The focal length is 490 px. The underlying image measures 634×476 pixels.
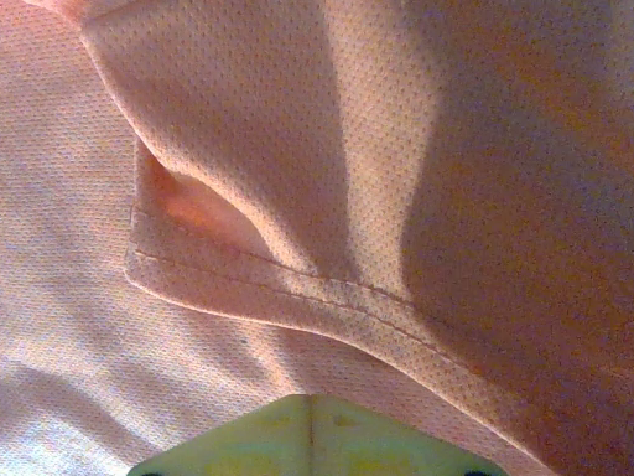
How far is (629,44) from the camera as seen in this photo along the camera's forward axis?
80mm

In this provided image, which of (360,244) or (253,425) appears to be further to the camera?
(360,244)

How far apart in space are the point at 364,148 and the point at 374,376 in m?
0.051

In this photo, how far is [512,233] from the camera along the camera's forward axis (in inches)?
3.68

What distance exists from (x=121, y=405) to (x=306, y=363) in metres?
0.060

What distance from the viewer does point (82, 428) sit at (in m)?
0.144

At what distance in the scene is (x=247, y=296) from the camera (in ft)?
0.364

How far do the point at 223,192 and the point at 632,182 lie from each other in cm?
7.7

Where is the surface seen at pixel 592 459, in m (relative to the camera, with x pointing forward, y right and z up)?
(0.096, 0.054, -0.044)

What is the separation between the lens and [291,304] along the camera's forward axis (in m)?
0.110

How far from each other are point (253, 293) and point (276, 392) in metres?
0.027

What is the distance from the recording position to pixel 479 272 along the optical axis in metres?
0.097

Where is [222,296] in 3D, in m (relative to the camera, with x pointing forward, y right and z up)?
(0.110, -0.022, -0.013)

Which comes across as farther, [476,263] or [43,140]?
[43,140]

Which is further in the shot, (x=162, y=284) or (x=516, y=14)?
(x=162, y=284)

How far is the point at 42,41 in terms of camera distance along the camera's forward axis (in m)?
0.112

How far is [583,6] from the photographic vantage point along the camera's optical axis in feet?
0.265

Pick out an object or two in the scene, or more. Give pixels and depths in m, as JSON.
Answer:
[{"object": "t-shirt", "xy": [280, 124], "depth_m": 0.101}]
